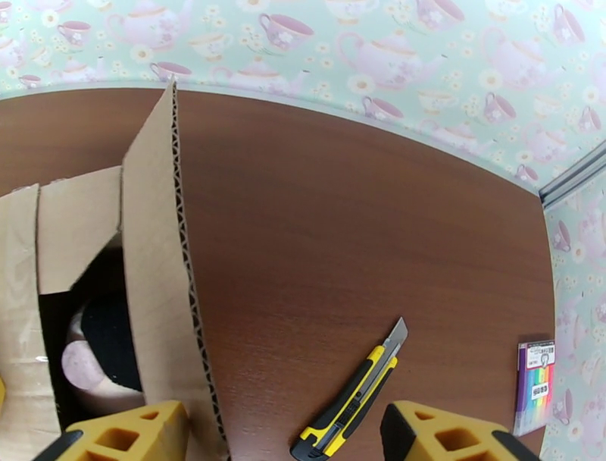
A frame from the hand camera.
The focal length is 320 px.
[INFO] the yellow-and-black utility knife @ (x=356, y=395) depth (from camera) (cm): 28.4
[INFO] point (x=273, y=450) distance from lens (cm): 26.8
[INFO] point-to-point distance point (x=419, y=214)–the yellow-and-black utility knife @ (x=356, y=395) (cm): 23.0
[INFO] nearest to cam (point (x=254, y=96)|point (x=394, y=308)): point (x=394, y=308)
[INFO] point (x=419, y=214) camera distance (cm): 37.7
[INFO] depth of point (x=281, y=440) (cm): 27.3
